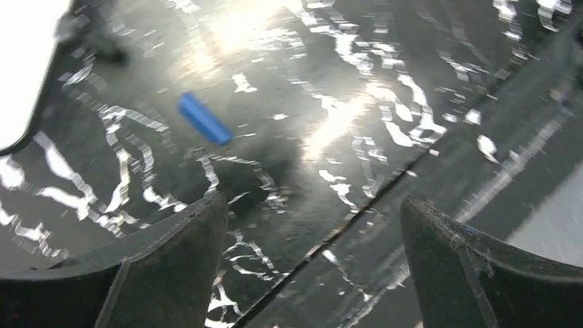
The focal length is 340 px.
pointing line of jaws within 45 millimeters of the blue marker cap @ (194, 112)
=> no
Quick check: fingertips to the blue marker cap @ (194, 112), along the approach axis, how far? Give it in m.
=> 0.091
